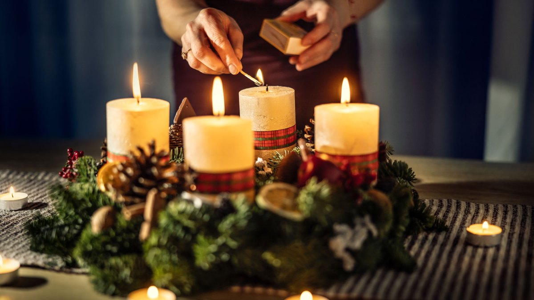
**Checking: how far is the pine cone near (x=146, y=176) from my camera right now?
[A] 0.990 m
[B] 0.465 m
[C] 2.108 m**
A

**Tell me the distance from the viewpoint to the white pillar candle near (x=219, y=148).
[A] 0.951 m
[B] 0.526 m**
A

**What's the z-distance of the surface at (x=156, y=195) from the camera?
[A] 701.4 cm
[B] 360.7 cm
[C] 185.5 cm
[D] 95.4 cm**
D

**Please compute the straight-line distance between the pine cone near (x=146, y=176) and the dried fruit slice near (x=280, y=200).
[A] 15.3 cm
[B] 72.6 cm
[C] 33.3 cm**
A

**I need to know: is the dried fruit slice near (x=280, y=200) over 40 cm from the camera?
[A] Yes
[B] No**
A

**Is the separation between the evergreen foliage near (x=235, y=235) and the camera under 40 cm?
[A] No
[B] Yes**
A

